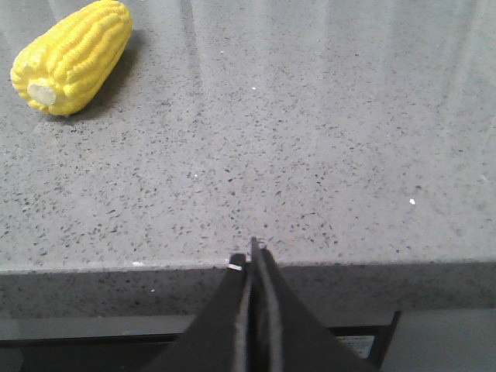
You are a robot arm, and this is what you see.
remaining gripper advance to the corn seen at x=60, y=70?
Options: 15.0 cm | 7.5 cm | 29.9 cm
15.0 cm

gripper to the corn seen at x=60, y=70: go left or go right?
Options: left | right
left

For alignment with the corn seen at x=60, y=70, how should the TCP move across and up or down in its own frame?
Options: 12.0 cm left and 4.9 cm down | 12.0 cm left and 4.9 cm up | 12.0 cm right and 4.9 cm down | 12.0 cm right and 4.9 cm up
12.0 cm left and 4.9 cm up

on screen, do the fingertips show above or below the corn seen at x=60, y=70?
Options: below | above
below

